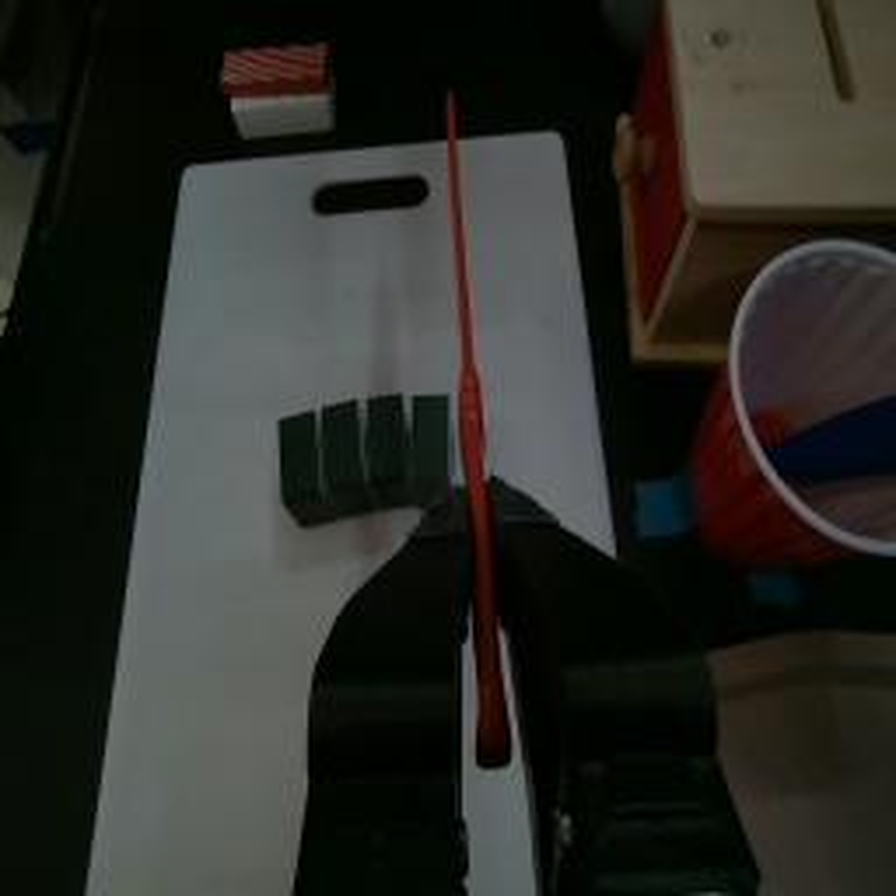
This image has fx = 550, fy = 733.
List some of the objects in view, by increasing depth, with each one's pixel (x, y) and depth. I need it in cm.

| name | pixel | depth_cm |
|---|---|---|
| blue utensil | [855, 442] | 22.9 |
| wooden box | [754, 131] | 24.8 |
| red cup | [813, 337] | 25.6 |
| dark green block | [302, 495] | 27.6 |
| dark green block | [344, 484] | 27.7 |
| dark green block | [386, 453] | 28.1 |
| dark green block | [432, 414] | 28.6 |
| blue tape | [775, 586] | 29.4 |
| blue tape | [663, 505] | 30.8 |
| white cutting board | [278, 309] | 35.5 |
| red and white block | [271, 89] | 38.3 |
| blue tape | [26, 138] | 88.8 |

